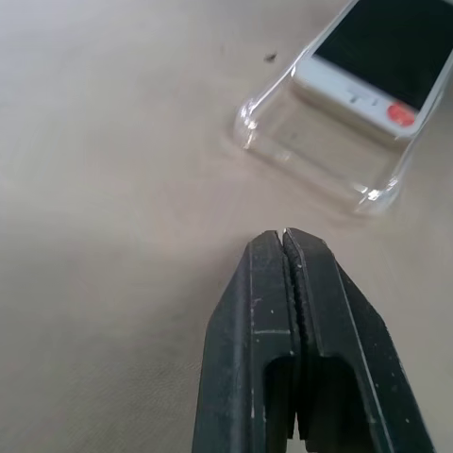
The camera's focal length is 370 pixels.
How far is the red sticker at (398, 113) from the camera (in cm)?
14.0
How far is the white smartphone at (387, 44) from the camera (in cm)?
16.3
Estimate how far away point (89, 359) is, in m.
0.089
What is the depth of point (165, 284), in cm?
9.7
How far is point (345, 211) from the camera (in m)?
0.124
